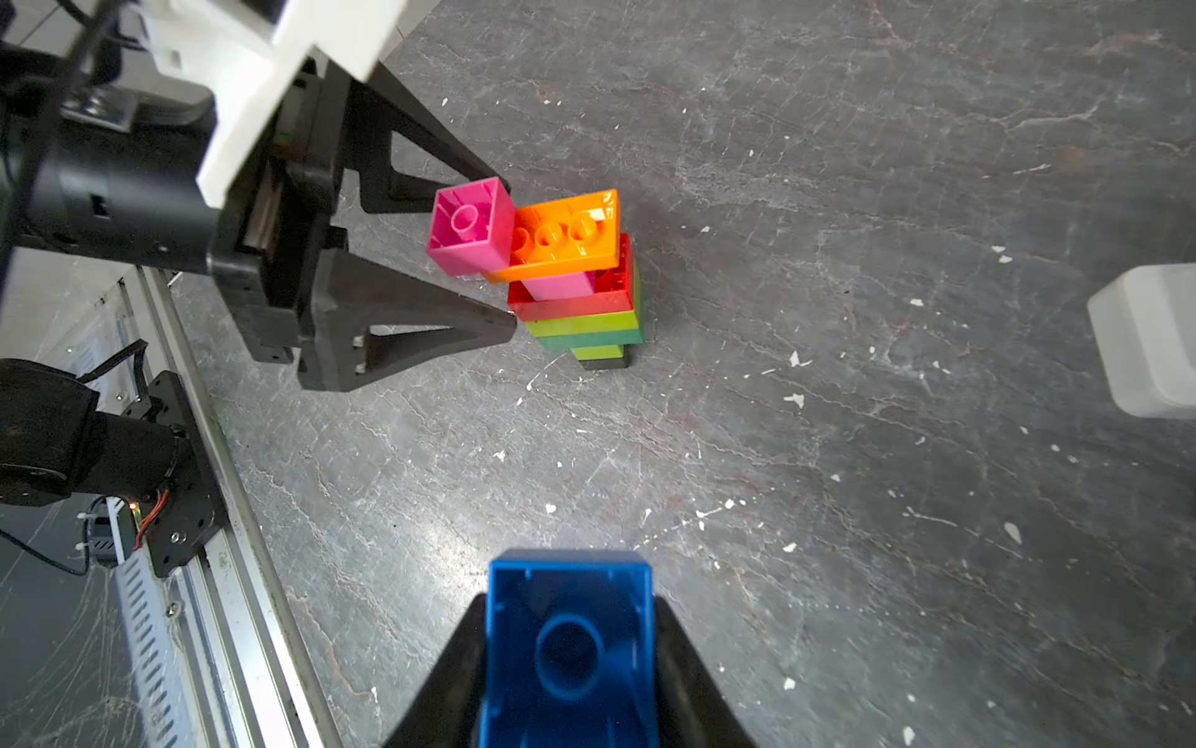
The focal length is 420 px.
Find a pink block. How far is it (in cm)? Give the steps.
Location: (583, 285)
Endpoints: (528, 292), (592, 282)
Apparent size = √((592 − 528)² + (292 − 282)²) = 65 px
True size ≈ 3.2 cm
Distance from the camera = focal length × true size / apparent size = 420 × 3.2 / 65 = 20.7 cm
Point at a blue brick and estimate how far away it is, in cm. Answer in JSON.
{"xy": [569, 655], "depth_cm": 8.2}
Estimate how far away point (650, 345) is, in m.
0.298
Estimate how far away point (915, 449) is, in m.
0.232
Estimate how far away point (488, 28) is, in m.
0.475
